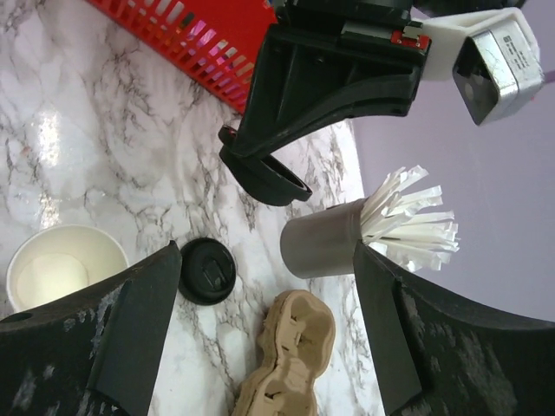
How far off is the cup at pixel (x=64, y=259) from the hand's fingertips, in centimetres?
29.4 cm
